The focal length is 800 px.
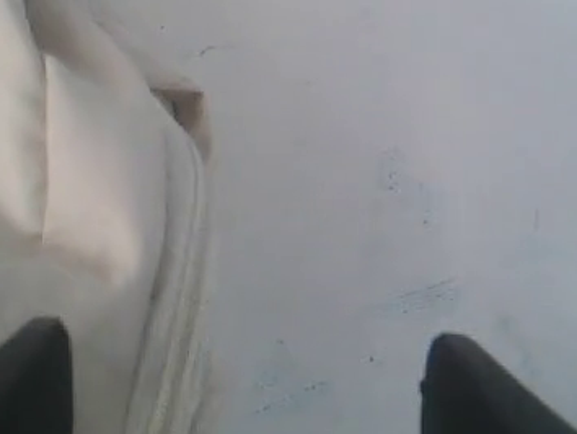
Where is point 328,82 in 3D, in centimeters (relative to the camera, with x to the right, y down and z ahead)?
(1.6, -5.5, 32.7)

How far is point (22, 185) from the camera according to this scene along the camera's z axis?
0.19 m

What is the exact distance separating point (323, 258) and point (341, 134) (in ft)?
0.17

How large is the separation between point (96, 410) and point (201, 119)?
15.7cm

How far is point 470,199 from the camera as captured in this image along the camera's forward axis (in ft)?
1.07

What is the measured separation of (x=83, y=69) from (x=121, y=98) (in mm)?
18

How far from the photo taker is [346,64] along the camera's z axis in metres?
0.33

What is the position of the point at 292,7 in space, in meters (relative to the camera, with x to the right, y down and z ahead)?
(0.002, -0.087, 0.328)

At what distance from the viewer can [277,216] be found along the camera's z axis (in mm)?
319

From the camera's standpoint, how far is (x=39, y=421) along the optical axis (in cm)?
10.2

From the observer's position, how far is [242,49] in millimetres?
324

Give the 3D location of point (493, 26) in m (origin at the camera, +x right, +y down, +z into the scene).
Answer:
(0.085, -0.079, 0.335)

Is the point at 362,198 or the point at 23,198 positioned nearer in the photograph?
the point at 23,198

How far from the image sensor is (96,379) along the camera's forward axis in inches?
7.13

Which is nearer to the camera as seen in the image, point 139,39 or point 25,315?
point 25,315

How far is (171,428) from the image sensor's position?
197 millimetres

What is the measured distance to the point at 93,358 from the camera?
18.0 centimetres

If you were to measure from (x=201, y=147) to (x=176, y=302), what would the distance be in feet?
0.46

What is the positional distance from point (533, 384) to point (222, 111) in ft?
0.53

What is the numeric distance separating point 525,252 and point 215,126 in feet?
0.44

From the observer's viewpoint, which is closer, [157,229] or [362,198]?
[157,229]
